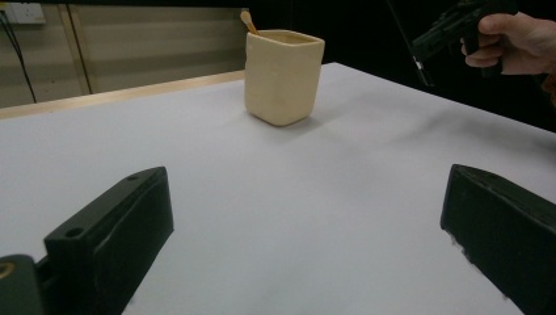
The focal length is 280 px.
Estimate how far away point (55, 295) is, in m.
0.053
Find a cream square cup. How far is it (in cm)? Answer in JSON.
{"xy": [282, 75], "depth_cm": 34.4}
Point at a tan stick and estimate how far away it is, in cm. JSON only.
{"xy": [247, 21], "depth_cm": 35.1}
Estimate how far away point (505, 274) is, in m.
0.073
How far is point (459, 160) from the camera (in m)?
0.365
